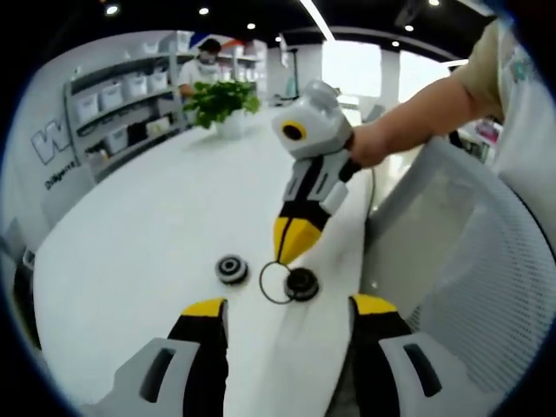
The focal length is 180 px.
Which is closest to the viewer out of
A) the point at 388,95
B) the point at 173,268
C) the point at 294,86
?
the point at 173,268

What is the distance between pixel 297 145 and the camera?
19.7 cm

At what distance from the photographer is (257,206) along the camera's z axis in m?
0.35

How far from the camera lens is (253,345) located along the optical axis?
0.528 feet

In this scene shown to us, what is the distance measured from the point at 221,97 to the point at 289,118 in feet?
2.18

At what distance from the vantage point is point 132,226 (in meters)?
0.32

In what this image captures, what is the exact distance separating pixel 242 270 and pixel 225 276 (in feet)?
0.08

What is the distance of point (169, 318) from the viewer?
0.580 ft

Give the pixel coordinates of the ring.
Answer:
[276,281]

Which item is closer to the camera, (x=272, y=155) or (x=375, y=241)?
(x=375, y=241)

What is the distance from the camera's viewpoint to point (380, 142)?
0.20 metres

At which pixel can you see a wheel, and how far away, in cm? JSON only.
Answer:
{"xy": [301, 281], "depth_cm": 20.4}

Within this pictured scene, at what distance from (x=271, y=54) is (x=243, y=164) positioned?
5.08m

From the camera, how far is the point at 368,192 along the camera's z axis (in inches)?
15.93

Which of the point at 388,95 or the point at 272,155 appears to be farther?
the point at 388,95

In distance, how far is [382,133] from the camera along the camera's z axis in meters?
0.20

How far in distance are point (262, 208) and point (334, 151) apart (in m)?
0.20

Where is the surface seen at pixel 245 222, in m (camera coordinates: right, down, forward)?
(-0.068, 0.017, 0.319)

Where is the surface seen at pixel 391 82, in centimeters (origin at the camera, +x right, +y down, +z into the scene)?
(277.0, -338.5, 327.5)
